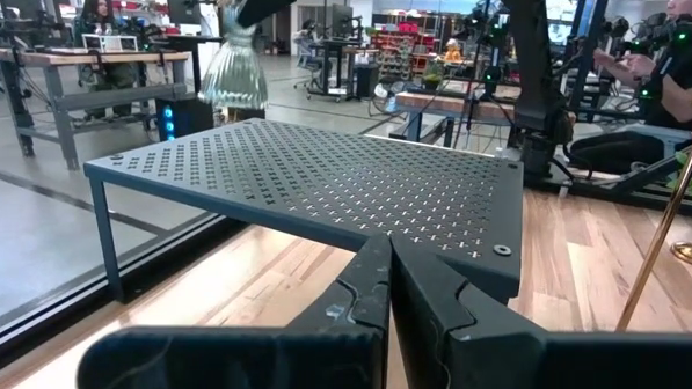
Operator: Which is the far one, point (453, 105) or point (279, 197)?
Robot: Point (453, 105)
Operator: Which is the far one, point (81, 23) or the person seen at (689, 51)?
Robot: Point (81, 23)
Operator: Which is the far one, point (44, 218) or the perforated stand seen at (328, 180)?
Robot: Point (44, 218)
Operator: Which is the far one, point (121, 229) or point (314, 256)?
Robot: Point (121, 229)
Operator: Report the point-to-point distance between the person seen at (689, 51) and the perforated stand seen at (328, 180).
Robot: 1.73 m
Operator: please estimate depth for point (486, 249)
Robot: 0.20 m
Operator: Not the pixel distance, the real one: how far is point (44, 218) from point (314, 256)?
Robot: 2.46 m
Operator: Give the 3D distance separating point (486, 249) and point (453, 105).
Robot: 1.57 m
